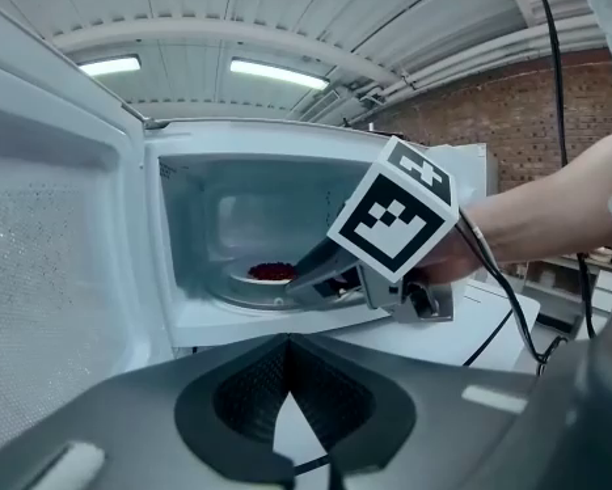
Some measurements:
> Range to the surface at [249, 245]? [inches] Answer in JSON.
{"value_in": 18.2}
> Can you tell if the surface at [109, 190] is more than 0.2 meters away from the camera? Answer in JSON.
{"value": false}
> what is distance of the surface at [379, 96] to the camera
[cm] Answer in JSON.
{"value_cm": 240.4}
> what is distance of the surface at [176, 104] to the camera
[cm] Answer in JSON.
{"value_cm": 253.6}
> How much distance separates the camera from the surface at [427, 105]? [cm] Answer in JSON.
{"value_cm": 200.4}
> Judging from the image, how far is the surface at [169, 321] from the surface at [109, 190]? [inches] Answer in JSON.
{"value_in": 5.6}
